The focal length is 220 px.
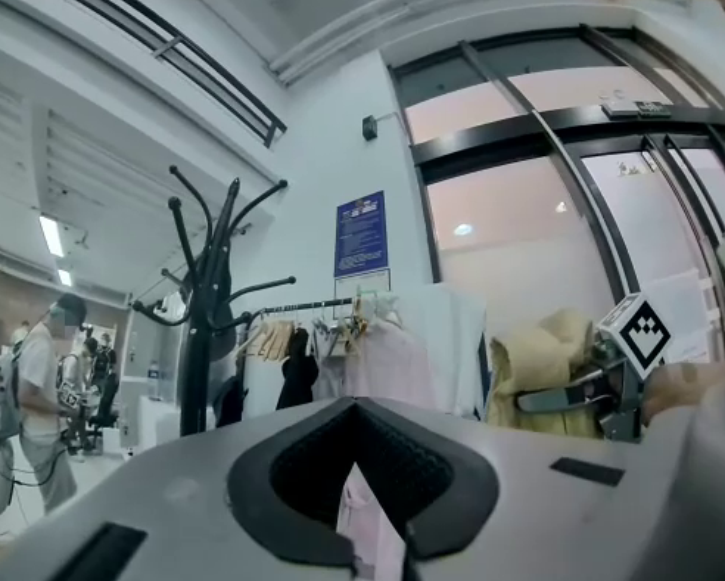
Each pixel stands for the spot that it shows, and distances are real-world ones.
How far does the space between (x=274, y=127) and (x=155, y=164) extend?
1390 mm

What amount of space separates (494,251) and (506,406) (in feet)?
3.636

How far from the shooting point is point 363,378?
0.760m

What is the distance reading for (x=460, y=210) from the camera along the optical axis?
4.230 feet

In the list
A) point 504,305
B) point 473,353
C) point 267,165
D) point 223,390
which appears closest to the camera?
point 473,353

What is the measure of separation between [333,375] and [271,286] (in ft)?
2.078

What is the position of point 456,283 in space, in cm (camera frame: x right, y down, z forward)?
(51.3, -3.6, 117.9)

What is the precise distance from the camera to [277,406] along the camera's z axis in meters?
0.711

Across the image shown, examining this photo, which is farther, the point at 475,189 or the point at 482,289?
the point at 475,189

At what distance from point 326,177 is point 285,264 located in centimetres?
65.4

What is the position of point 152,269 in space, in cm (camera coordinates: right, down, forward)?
(-347.2, -35.7, 281.0)

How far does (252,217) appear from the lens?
62.00 inches

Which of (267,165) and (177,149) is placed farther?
(267,165)

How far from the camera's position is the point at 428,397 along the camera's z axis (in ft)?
1.826

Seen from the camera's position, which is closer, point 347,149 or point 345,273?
point 345,273

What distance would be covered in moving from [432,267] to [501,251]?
0.398 metres

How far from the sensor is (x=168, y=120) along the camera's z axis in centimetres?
83.6

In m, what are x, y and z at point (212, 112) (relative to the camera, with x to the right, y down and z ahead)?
(-0.947, -1.157, 1.026)

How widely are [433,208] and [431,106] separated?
3.604ft

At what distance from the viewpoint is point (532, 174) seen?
111.2 cm

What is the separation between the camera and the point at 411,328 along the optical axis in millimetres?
711

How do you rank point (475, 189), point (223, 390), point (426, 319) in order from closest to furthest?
point (426, 319), point (223, 390), point (475, 189)

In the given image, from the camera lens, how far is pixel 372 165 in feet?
4.026
